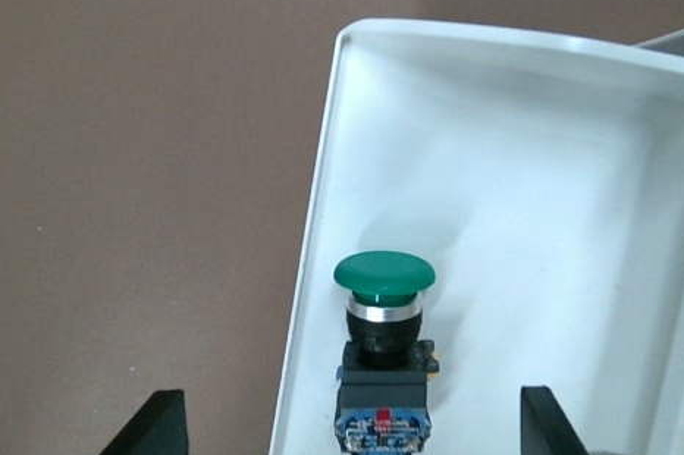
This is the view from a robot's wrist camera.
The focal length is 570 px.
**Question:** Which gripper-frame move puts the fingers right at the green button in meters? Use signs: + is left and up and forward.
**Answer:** (-0.009, +0.021, +0.052)

